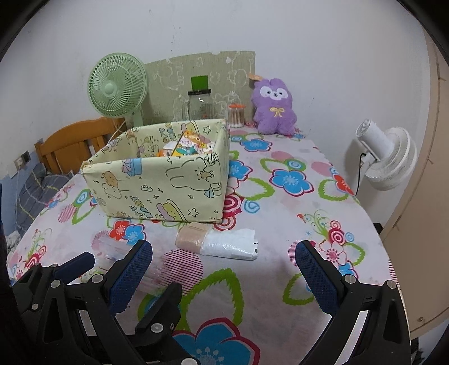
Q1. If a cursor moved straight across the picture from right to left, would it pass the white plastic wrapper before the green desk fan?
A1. yes

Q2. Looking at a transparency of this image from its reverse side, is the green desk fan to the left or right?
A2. right

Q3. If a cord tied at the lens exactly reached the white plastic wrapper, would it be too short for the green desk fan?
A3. yes

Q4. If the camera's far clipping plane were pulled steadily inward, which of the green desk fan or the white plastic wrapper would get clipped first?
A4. the green desk fan

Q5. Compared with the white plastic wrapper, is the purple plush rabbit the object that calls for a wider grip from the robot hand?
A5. yes

